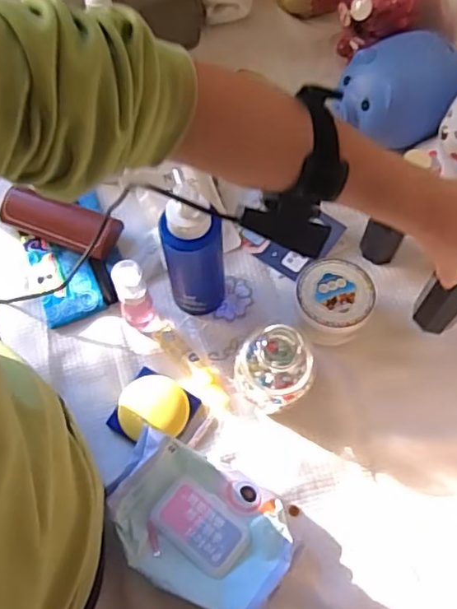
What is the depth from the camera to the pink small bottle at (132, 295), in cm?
70.3
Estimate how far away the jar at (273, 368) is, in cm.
65.1
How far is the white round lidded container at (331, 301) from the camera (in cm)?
70.5
